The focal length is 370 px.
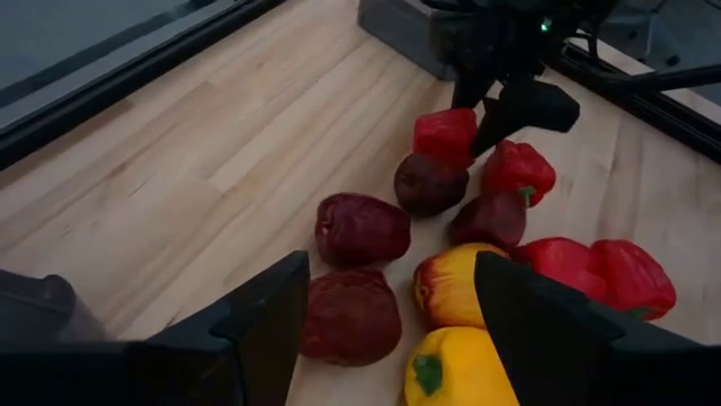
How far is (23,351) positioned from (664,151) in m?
0.742

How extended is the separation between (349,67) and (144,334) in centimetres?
38.1

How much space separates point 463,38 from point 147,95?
0.325m

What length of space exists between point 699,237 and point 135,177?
2.246 feet

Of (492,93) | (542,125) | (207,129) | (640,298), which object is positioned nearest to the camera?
(542,125)

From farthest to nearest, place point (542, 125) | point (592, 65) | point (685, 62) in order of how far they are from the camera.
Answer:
point (685, 62), point (592, 65), point (542, 125)

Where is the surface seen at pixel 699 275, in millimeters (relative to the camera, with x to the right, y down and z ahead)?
(419, 86, 450)

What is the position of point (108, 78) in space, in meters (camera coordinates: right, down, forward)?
(-0.256, -0.129, 0.363)

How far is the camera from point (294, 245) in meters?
0.340

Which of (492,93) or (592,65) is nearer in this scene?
(492,93)

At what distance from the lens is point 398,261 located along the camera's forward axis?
0.357 m

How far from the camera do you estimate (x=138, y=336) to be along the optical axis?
27.3cm

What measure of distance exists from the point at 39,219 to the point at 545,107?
421 mm

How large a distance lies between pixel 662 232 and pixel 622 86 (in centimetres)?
25.5

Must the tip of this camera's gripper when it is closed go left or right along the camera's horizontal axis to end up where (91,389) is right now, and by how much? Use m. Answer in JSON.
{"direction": "left", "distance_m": 0.037}

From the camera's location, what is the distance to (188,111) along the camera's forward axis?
0.387 meters

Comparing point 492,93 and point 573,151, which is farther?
point 573,151

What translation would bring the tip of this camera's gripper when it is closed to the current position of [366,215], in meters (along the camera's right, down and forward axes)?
(-0.007, -0.012, 0.194)

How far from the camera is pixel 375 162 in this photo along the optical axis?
1.353 ft

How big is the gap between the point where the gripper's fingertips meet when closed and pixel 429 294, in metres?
0.196

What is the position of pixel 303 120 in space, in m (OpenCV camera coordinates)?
(-0.069, -0.100, 0.419)

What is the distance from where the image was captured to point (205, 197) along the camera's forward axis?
0.342 m

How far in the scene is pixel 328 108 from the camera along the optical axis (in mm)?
437

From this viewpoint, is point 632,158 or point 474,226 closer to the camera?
point 474,226

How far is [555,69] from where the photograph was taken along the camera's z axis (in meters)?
0.611

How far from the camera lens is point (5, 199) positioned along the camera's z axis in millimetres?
300

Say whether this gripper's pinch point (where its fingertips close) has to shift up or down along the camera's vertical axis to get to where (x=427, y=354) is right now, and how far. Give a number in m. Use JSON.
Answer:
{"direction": "down", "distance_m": 0.092}
